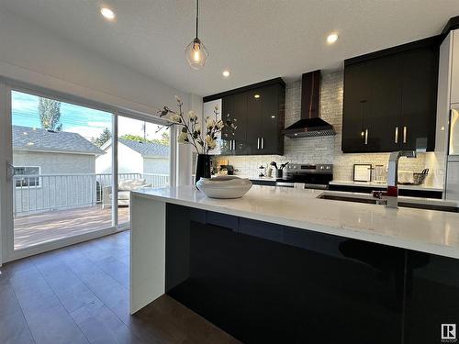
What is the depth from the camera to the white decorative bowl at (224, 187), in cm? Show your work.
Edges: (196, 186), (252, 186)
True size parallel to the image plane ≈ 35.9 cm
Size in the image = 252 - 196 = 56 px
Focal length ≈ 190 px
Distance from the camera = focal length · true size / size in the image = 190 · 35.9 / 56 = 121.8 cm
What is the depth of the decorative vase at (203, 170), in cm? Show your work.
Edges: (197, 154), (196, 183)
True size parallel to the image plane ≈ 25.6 cm
Size in the image = √((197 - 196)² + (183 - 154)²) = 29 px
Distance from the camera = focal length · true size / size in the image = 190 · 25.6 / 29 = 167.7 cm
